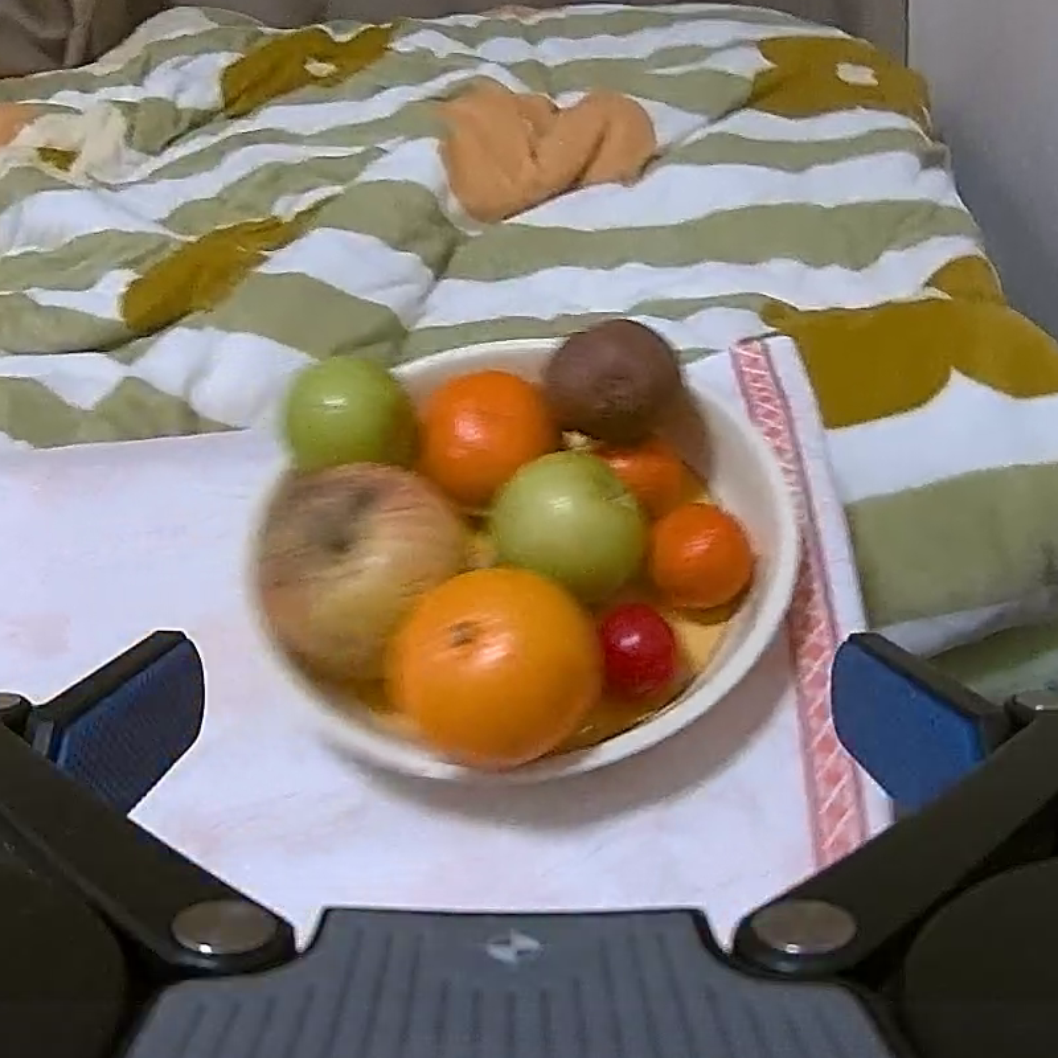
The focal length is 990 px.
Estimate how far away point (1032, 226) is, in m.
0.984
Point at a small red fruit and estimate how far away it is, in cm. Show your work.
Pixel: (638, 646)
Opposite edges: (637, 603), (644, 701)
Size in pixels = √((644 − 637)² + (701 − 603)²) = 98 px
True size ≈ 3.2 cm
Depth = focal length × true size / size in pixels = 990 × 3.2 / 98 = 32.3 cm
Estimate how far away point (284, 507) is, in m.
0.330
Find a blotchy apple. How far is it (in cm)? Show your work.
Pixel: (357, 566)
Opposite edges: (277, 647), (409, 472)
Size in pixels = √((409 − 277)² + (647 − 472)²) = 219 px
True size ≈ 7.3 cm
Depth = focal length × true size / size in pixels = 990 × 7.3 / 219 = 33.0 cm
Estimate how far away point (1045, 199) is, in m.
0.942
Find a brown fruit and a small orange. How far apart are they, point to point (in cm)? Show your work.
Brown fruit: at (614, 381), depth ≈ 34.9 cm
Small orange: at (701, 553), depth ≈ 33.0 cm
Gap across the image ≈ 6.5 cm
Depth gap = 34.9 − 33.0 = 1.9 cm
Distance = √(gap across the image² + depth gap²) = √(6.5² + 1.9²) = 6.8 cm
